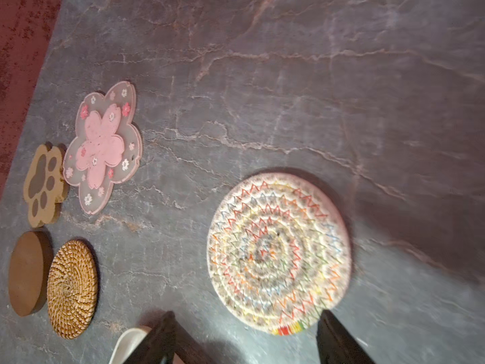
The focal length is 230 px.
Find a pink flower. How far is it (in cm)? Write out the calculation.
Location: (102, 148)
Opposite edges: (92, 188), (111, 104)
Span in the image = √((111 − 92)² + (188 − 104)²) = 86 px
Real span ≈ 10.1 cm
Distance = focal length × real span / span in the image = 230 × 10.1 / 86 = 27.0 cm
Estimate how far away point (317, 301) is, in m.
0.144
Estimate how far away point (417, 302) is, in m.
0.123
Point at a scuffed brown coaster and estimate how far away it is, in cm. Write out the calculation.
Location: (46, 188)
Opposite edges: (32, 226), (60, 148)
Span in the image = √((60 − 32)² + (226 − 148)²) = 83 px
Real span ≈ 11.9 cm
Distance = focal length × real span / span in the image = 230 × 11.9 / 83 = 33.0 cm
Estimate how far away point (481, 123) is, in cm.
12.1
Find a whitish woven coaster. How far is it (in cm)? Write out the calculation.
Location: (278, 239)
Opposite edges: (222, 300), (333, 204)
Span in the image = √((333 − 222)² + (300 − 204)²) = 147 px
Real span ≈ 10.6 cm
Distance = focal length × real span / span in the image = 230 × 10.6 / 147 = 16.6 cm
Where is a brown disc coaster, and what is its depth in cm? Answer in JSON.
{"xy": [73, 273], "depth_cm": 27.6}
